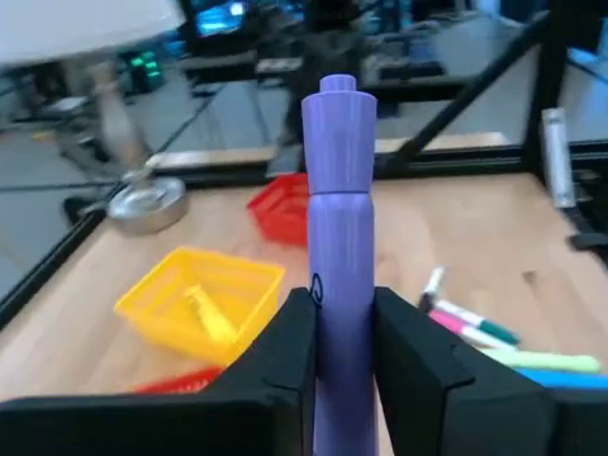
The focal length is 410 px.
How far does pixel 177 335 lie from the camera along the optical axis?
1.324 ft

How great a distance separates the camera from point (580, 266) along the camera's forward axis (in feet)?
1.626

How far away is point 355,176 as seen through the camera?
95 mm

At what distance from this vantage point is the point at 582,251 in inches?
20.39

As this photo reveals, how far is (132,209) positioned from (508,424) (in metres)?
0.691

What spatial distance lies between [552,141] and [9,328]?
0.799 metres

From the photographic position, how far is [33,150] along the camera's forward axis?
3782 millimetres

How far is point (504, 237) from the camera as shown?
560mm

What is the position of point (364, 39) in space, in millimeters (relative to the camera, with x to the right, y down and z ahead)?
(72, -225, 492)

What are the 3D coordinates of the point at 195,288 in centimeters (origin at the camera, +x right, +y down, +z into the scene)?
(-13.7, 7.6, 51.6)

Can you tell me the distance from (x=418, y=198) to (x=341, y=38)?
0.296 metres

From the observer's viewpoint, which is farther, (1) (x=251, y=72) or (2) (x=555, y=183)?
(1) (x=251, y=72)

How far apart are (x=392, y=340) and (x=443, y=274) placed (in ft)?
1.503

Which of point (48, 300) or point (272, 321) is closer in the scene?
point (272, 321)

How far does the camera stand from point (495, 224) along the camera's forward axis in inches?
23.16

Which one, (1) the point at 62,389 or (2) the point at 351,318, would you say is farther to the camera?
(1) the point at 62,389

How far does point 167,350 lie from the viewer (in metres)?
0.450

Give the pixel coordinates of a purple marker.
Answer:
(337, 190)
